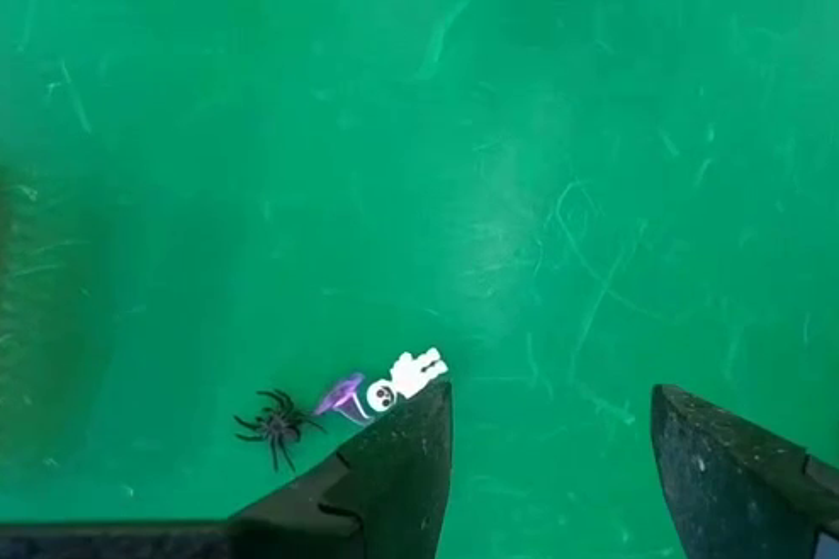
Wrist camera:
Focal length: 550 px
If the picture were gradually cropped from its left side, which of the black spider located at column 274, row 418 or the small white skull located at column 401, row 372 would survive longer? the small white skull
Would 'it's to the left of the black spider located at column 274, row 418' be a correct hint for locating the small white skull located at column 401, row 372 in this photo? no
